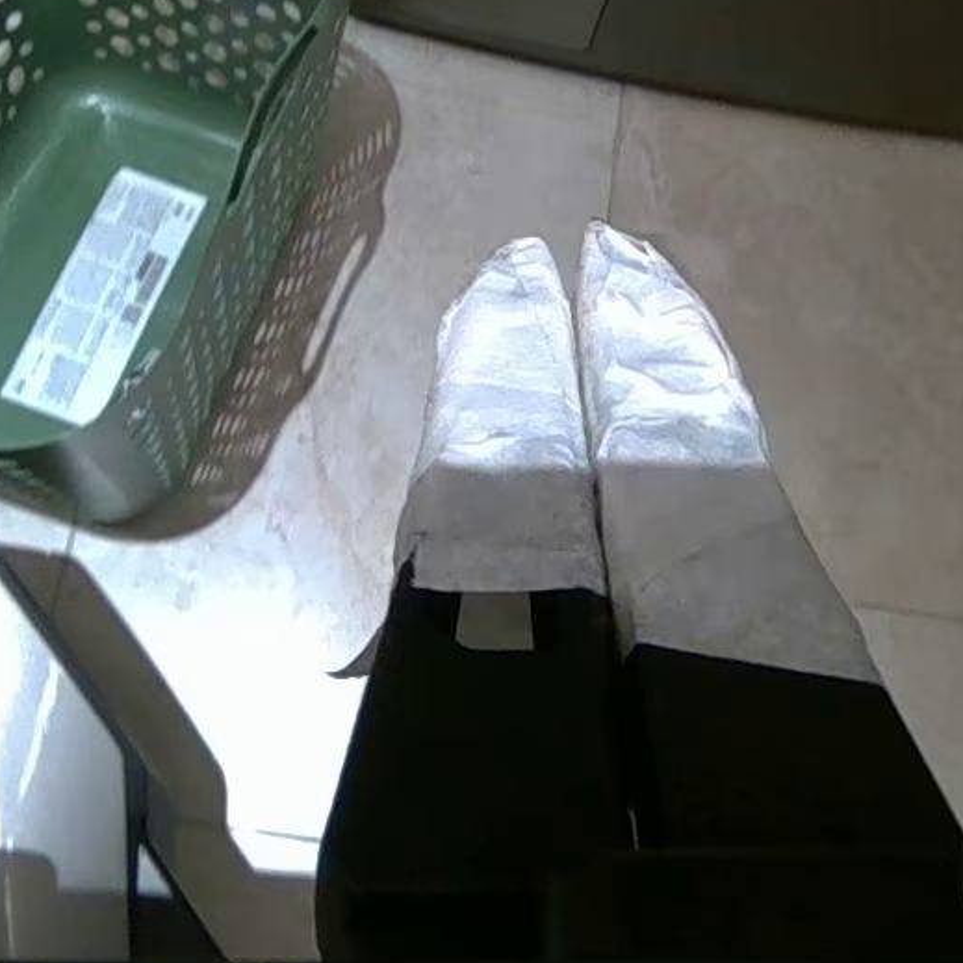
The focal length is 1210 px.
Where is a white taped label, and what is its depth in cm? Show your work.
Location: (71, 360)
Edge pixels: (45, 414), (162, 180)
Size in pixels = √((162 − 45)² + (414 − 180)²) = 262 px
True size ≈ 19.4 cm
Depth = focal length × true size ÷ size in pixels = 1210 × 19.4 ÷ 262 = 89.6 cm
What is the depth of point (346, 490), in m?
0.84
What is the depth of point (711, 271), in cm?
93.9
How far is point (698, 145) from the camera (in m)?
0.98
